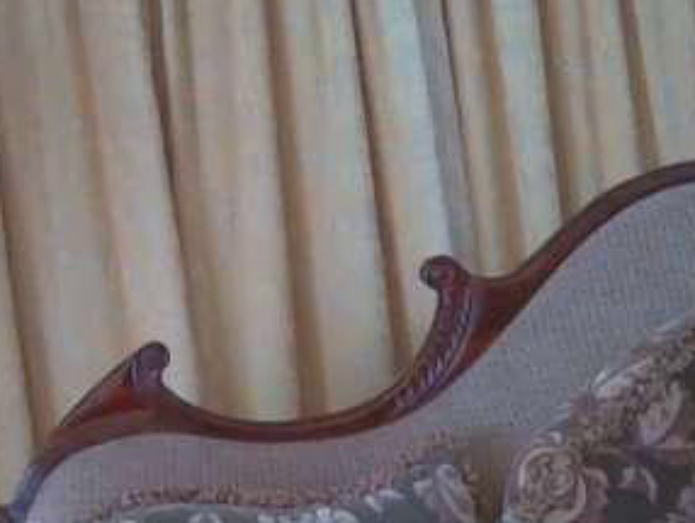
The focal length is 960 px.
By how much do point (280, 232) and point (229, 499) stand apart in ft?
2.87

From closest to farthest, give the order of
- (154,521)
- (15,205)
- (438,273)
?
1. (154,521)
2. (438,273)
3. (15,205)

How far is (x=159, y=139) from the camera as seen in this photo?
7.225ft

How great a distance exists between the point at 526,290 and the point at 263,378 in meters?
0.72

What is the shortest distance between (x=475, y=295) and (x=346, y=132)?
2.082 feet

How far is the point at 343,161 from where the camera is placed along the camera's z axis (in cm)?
229.7

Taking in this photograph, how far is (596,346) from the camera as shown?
1.78 meters

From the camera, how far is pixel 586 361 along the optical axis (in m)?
1.77

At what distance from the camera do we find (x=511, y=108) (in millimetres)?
2401

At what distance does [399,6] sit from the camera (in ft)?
7.55

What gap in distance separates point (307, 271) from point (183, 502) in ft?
2.94

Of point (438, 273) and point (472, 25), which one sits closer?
point (438, 273)

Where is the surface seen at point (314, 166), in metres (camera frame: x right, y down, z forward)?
(-0.082, -0.223, 2.303)

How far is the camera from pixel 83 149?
2.21 meters

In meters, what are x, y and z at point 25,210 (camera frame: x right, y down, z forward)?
(-0.753, -0.121, 2.182)

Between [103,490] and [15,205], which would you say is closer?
[103,490]

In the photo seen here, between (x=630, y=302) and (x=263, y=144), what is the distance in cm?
91.9

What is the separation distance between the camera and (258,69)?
227.5cm

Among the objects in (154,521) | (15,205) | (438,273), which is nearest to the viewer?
(154,521)

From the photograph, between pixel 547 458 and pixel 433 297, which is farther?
pixel 433 297

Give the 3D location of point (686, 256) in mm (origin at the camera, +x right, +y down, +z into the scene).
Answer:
(610, -6, 1836)

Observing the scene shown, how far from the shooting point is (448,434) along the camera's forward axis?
5.488ft

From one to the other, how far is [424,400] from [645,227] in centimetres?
51.9
